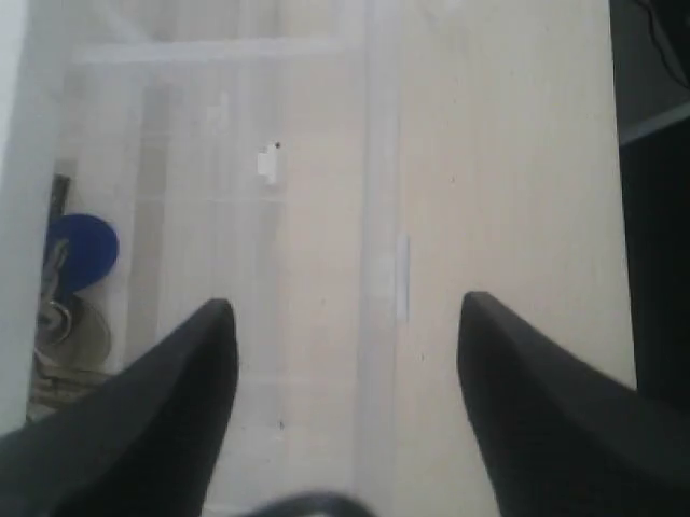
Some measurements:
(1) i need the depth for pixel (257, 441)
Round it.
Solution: 34 cm
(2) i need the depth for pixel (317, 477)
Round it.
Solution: 32 cm
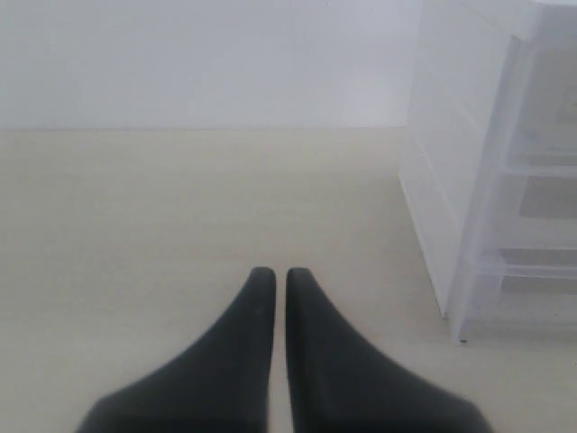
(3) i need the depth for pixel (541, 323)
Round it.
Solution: 34 cm
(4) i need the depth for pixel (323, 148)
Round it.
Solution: 63 cm
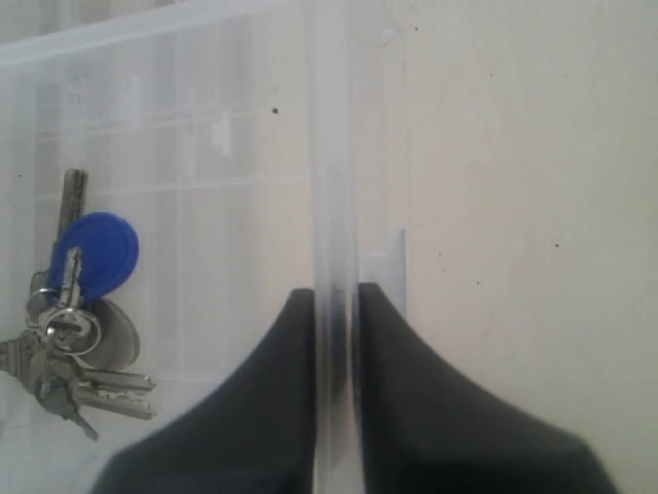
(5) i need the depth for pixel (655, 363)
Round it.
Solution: 25 cm
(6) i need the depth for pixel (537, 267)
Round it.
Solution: 27 cm
